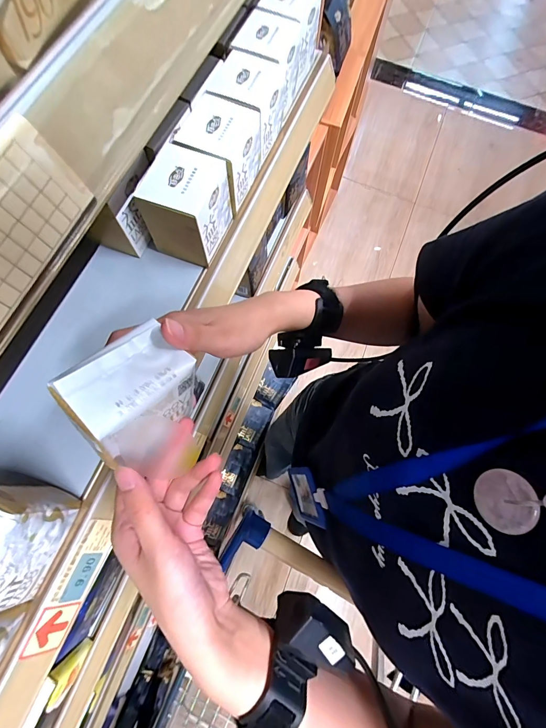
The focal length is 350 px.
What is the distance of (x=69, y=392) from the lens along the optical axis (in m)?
0.19

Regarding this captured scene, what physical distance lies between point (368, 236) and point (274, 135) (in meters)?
1.29

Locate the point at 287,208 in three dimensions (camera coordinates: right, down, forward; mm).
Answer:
(28, -302, 672)

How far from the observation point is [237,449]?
3.904ft

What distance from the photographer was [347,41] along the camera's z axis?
0.86 metres

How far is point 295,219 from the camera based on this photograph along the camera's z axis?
707 millimetres

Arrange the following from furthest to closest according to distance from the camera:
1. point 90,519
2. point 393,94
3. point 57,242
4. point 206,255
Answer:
1. point 393,94
2. point 206,255
3. point 90,519
4. point 57,242

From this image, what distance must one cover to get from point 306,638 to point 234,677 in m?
0.05

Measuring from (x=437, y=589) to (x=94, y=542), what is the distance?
0.926ft

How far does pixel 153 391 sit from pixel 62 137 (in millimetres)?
131

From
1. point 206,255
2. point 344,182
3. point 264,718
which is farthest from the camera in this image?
point 344,182

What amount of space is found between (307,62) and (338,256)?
1.22 m

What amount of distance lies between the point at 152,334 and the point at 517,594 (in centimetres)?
23.9

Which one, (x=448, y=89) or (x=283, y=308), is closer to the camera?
(x=283, y=308)

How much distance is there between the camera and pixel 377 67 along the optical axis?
5.959 feet

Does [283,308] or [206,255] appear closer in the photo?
[283,308]

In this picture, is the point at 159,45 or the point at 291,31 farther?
the point at 291,31

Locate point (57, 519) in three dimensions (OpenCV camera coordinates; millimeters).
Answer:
(-164, 119, 263)

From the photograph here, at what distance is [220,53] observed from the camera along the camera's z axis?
37.1cm

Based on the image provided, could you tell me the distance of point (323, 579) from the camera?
0.40 meters

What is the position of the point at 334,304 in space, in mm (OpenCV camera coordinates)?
(58, -56, 328)

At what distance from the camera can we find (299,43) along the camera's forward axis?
40.0cm

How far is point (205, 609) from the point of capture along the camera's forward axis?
21.8 cm
